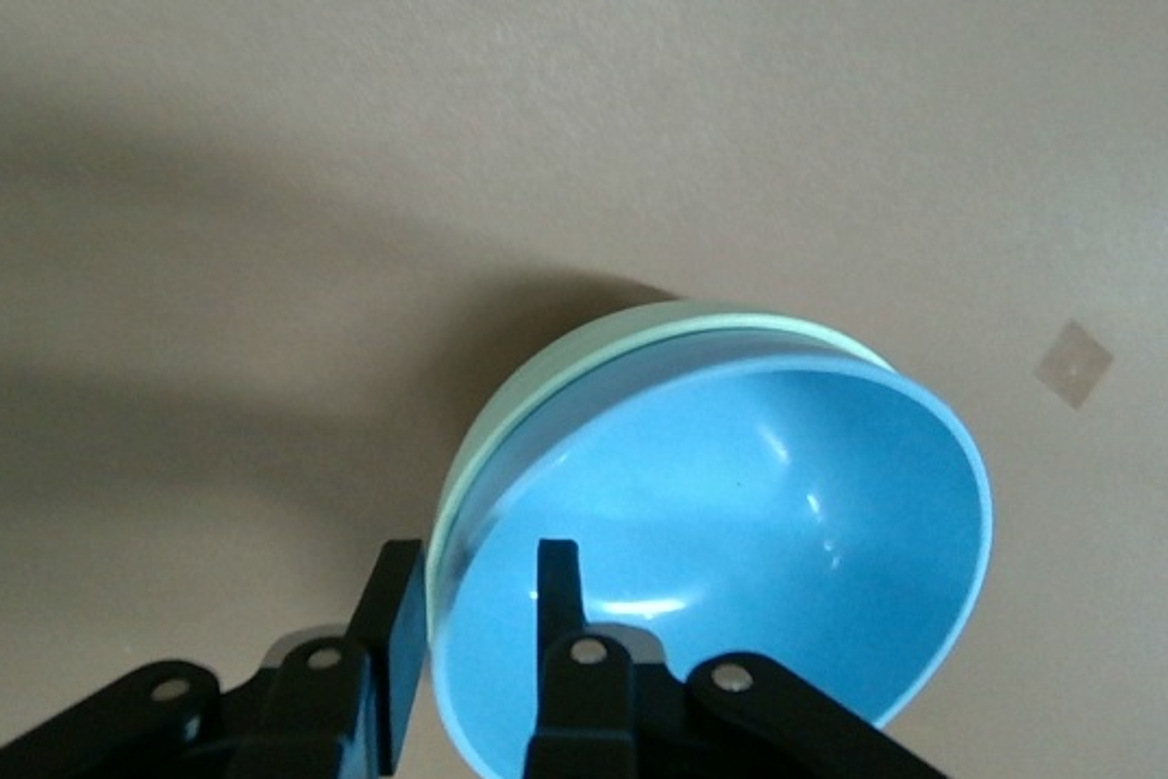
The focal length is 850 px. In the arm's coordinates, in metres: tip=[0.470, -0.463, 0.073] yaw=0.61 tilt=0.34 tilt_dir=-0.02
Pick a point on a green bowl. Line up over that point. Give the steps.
Green bowl: at (486, 477)
Going straight down, the gripper lands at: (422, 419)
Gap right in the image ≈ 0.004 m
Gap up in the image ≈ 0.015 m, after correcting for the viewing angle (in raw pixels, the point is below the landing spot)
Image right, in the arm's axes = (cos(yaw), sin(yaw)) = (cos(0.61), sin(0.61)) = (0.820, 0.573)
Image up, in the arm's axes = (-sin(yaw), cos(yaw)) = (-0.573, 0.820)
Move = gap right * image right + gap up * image up = 0.004 * (0.820, 0.573) + 0.015 * (-0.573, 0.820) = (-0.005, 0.015) m
Target = tip + move = (0.470, -0.463) + (-0.005, 0.015) = (0.465, -0.448) m
Distance to move = sqrt((-0.005)^2 + 0.015^2) = 0.016 m
Lined up to begin with (within 0.02 m)? 0.016 < 0.02, so yes
